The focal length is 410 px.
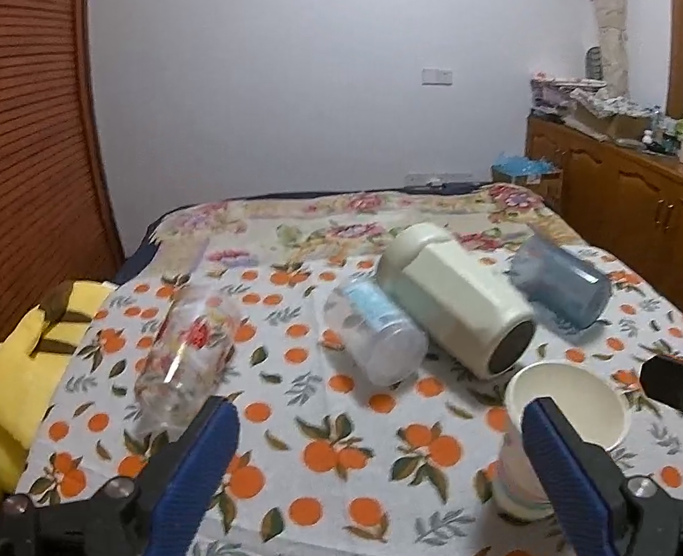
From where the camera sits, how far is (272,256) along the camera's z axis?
1122 millimetres

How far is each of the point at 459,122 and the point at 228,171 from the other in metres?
1.342

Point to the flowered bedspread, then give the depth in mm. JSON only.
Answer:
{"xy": [359, 215], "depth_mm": 1363}

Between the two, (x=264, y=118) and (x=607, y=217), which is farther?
(x=264, y=118)

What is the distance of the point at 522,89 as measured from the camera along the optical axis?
2.112 m

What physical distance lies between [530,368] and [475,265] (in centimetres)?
14.0

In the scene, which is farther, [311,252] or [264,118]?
[264,118]

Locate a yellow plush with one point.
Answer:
[18,382]

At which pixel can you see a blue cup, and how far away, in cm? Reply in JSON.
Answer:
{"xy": [560, 282], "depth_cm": 36.6}

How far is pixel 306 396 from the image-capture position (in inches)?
12.36

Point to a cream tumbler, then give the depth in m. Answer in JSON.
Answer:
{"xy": [459, 302], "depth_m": 0.309}

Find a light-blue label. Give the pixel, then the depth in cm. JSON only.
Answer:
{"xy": [376, 325], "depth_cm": 30.7}

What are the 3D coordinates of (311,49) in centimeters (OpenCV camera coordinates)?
(-18.1, -118.7, 190.2)

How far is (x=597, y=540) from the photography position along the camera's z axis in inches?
2.18

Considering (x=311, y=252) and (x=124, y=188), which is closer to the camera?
(x=311, y=252)

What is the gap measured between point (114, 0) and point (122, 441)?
7.621ft

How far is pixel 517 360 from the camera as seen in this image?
320mm

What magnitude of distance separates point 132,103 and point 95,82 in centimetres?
27.9

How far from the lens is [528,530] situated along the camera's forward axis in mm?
199

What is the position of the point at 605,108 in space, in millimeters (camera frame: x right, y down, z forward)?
(1176, -788, 1468)

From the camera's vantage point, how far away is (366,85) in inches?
80.27

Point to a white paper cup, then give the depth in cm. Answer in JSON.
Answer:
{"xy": [591, 398], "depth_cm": 19.7}

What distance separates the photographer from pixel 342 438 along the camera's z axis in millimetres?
276
